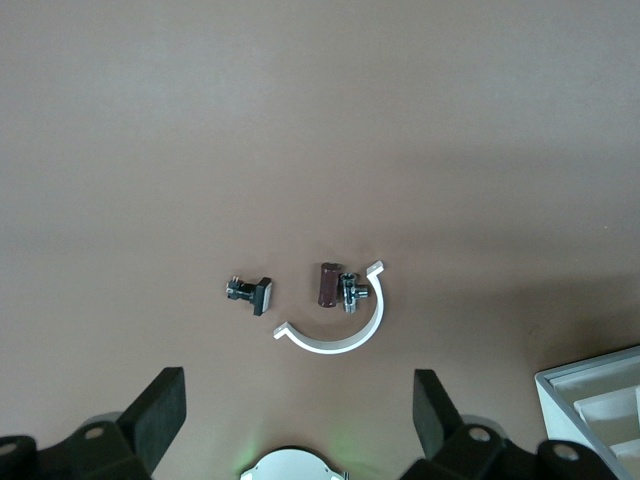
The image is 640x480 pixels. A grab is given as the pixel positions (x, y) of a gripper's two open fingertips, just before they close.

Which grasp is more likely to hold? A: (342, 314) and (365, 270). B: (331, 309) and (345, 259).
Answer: B

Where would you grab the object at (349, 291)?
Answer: [[339, 313], [340, 259]]

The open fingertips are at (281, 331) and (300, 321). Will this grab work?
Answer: No

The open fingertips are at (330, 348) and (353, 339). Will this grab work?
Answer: No

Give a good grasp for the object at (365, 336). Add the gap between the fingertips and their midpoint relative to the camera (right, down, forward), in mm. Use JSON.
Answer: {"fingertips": [[347, 325], [364, 350]], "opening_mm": 53, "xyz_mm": [52, 148, 611]}

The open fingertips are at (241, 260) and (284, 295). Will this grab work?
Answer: No

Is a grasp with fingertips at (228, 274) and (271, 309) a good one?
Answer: Yes

